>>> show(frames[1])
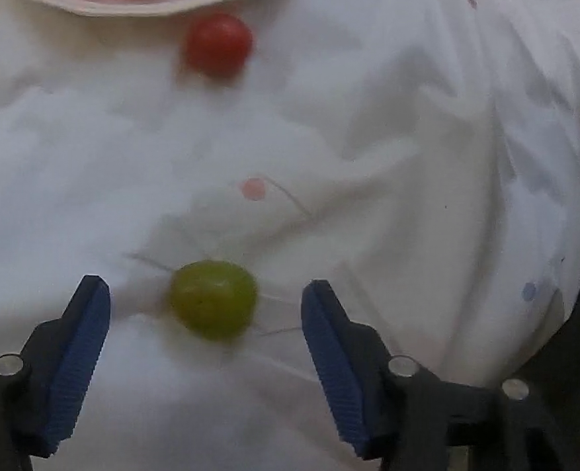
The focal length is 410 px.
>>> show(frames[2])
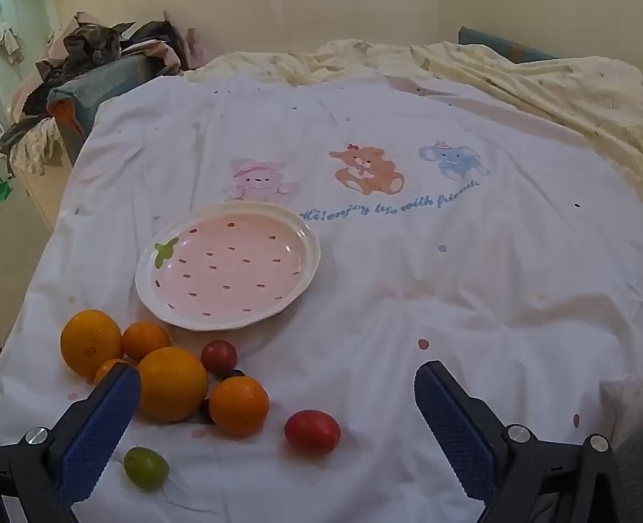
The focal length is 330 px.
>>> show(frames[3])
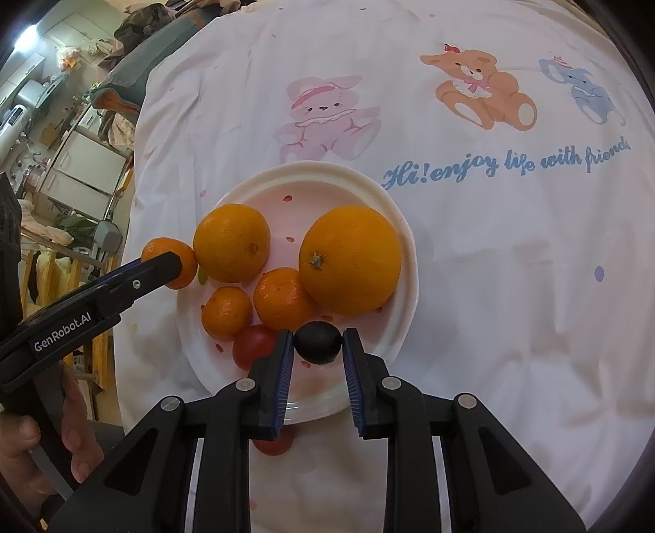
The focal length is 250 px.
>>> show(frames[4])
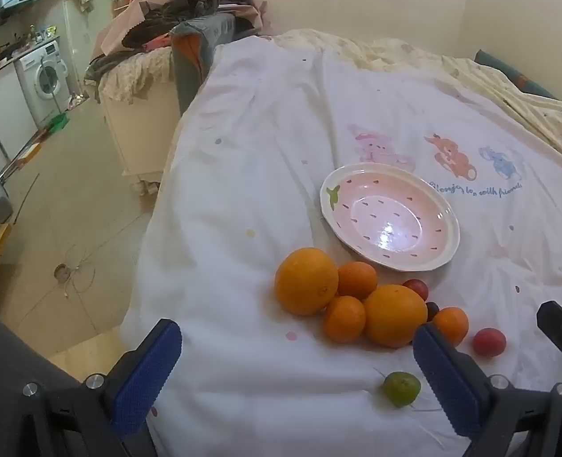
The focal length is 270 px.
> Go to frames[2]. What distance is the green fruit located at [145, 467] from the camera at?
The green fruit located at [145, 467] sits about 165 millimetres away.
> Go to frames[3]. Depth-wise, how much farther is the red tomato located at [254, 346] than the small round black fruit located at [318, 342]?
Something like 44 millimetres.
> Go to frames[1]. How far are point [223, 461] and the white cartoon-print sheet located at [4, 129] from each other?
My estimate is 180 millimetres.
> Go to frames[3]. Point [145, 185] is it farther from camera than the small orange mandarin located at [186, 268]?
Yep.
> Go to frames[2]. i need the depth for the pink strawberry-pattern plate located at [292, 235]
I'd estimate 381 millimetres.
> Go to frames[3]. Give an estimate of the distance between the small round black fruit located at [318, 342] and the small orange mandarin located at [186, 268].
113 millimetres
